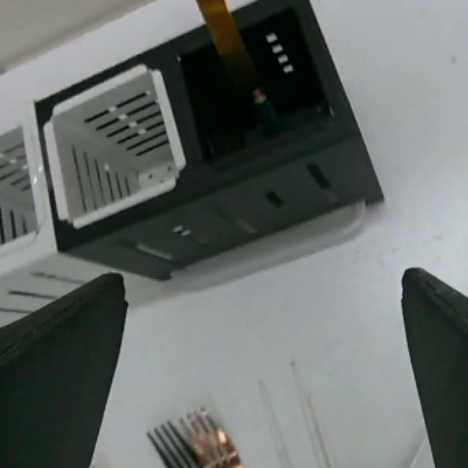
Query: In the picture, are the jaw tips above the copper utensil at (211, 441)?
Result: yes
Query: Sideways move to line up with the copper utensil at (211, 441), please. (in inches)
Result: 1.8 in left
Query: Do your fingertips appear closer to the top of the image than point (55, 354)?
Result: yes
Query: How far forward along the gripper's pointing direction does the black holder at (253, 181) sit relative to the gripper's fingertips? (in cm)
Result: 12.2 cm
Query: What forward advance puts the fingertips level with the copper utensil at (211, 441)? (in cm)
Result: 4.1 cm
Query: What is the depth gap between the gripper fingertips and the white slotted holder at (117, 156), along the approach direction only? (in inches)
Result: 8.1 in
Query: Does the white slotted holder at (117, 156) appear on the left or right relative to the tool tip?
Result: left
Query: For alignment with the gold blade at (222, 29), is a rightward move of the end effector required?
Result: no
